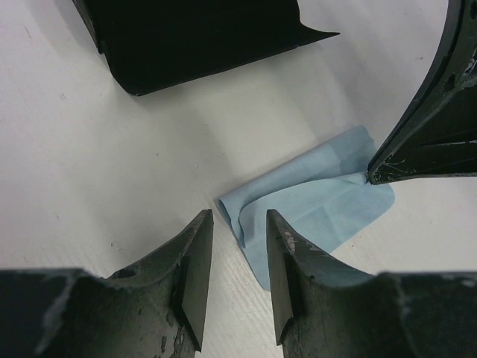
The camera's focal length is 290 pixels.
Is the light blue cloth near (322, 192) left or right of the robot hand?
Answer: right
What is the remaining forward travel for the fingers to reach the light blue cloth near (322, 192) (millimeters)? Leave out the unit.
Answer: 47
